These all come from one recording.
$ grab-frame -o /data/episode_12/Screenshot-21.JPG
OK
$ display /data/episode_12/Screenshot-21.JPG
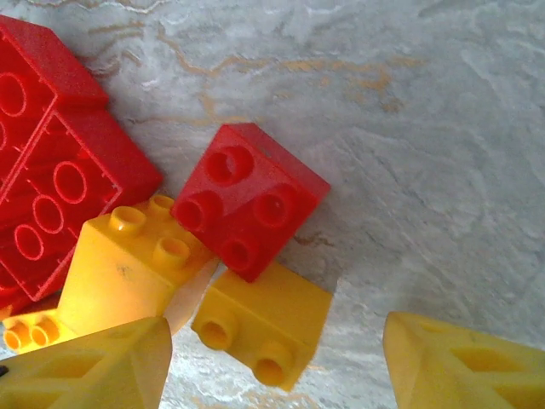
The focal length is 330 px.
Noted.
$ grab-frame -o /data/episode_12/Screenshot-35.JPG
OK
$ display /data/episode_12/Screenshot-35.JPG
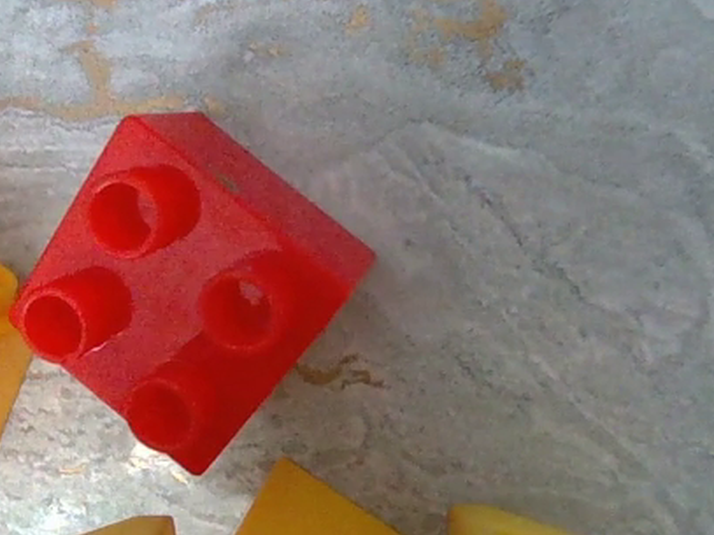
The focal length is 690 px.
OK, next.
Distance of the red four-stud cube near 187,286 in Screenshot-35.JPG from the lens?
76 millimetres

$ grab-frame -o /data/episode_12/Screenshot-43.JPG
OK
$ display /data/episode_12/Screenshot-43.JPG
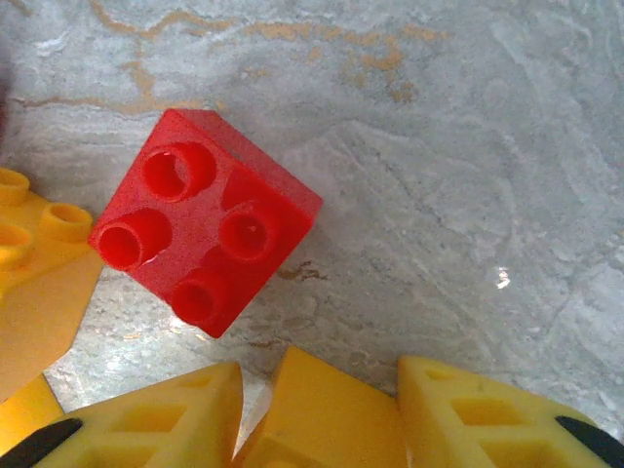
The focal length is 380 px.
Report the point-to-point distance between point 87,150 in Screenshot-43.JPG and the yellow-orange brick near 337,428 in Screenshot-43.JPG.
82 millimetres

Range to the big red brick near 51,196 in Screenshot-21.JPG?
104 millimetres

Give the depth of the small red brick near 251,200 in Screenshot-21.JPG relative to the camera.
86 millimetres

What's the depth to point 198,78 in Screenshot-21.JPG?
103 millimetres

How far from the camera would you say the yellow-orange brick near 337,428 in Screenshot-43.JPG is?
76 millimetres

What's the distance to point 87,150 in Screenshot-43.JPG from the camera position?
86 millimetres

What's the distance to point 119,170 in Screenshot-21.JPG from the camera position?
98 millimetres

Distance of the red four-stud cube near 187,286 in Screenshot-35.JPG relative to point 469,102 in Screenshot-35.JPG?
40 millimetres

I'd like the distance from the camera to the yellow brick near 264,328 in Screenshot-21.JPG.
82 millimetres

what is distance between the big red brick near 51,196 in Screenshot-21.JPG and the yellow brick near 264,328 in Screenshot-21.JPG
78 millimetres

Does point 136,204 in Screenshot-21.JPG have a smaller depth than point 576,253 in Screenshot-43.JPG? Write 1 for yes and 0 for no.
0

